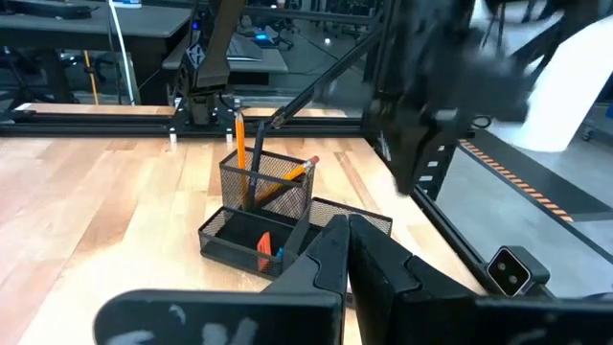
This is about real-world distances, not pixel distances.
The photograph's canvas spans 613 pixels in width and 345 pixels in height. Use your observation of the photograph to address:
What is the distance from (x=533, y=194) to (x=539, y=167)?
557mm

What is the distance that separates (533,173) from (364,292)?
2986 millimetres

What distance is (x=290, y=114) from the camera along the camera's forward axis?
2.140 feet

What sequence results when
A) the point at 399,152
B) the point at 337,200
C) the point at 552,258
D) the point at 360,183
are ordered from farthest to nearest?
the point at 552,258
the point at 360,183
the point at 337,200
the point at 399,152

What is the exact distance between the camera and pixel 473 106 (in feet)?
0.697

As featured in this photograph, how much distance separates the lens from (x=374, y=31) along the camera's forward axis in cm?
58.8

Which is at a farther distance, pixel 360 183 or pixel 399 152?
pixel 360 183

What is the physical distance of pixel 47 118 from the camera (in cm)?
61.0

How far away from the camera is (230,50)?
41.28 inches

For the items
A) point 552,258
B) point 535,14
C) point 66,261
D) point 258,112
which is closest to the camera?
point 535,14

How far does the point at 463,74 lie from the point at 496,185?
2434mm

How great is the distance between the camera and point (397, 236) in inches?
17.11

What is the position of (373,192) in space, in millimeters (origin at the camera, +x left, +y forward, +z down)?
(-108, 529, 28)

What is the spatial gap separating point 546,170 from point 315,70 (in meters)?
2.410

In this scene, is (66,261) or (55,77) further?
(55,77)

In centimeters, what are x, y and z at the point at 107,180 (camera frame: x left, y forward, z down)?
(31.5, 47.9, 0.8)

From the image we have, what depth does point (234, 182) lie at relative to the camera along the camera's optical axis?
38.1 cm

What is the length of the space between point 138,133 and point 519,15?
632mm

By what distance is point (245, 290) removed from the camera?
1.098ft

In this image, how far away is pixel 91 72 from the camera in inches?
86.67

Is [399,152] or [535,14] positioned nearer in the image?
[535,14]

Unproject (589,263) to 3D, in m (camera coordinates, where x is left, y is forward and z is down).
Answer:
(-1.494, 1.636, 0.466)

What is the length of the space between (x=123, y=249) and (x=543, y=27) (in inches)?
17.69
